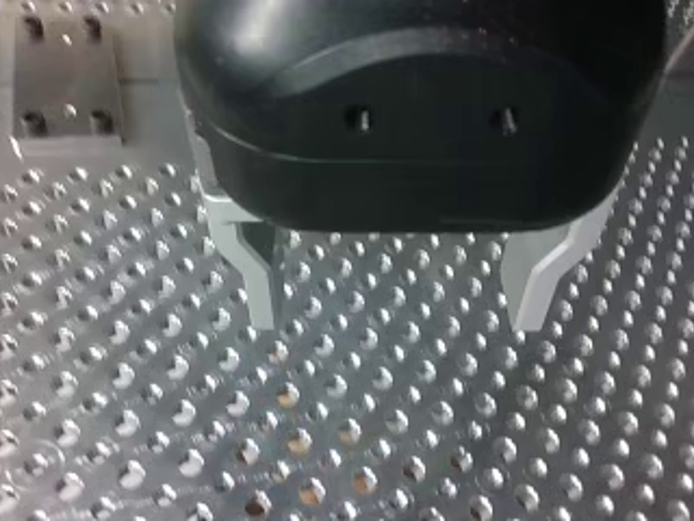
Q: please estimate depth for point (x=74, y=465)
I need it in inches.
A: 8.9 in
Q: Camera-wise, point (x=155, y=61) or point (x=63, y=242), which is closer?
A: point (x=63, y=242)
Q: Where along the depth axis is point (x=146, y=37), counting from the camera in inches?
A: 15.1 in
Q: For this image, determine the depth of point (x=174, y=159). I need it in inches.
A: 12.9 in
